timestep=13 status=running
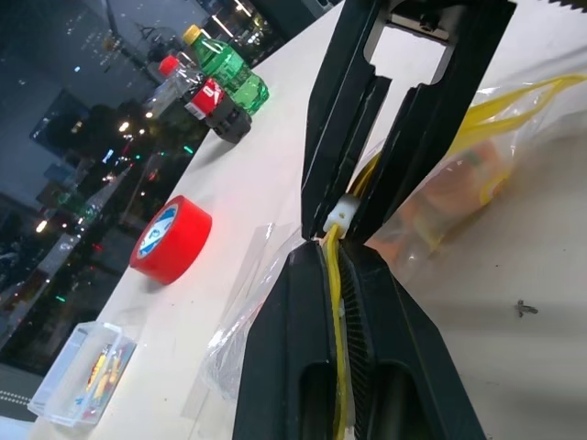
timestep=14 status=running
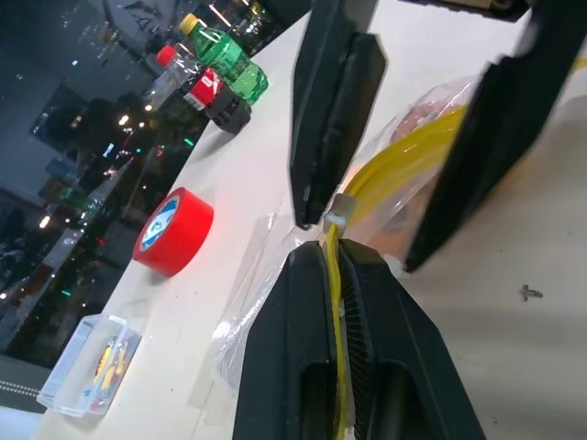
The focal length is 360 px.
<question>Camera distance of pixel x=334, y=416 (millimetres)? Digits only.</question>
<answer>65</answer>
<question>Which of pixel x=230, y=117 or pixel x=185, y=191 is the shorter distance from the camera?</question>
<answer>pixel x=185, y=191</answer>
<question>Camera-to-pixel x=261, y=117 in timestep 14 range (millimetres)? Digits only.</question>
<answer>538</answer>
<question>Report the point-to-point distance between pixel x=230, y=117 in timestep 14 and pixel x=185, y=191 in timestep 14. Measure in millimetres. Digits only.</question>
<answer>170</answer>
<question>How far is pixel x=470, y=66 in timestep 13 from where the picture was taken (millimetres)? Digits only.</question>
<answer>99</answer>
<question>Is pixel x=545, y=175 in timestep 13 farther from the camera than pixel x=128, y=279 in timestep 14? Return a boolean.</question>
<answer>false</answer>
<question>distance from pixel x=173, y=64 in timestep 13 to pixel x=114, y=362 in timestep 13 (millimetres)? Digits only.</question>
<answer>401</answer>
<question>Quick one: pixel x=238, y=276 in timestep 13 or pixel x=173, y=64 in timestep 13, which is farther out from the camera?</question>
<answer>pixel x=173, y=64 in timestep 13</answer>
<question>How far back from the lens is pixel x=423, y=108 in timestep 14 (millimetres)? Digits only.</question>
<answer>189</answer>
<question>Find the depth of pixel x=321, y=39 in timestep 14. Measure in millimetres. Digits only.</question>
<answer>88</answer>
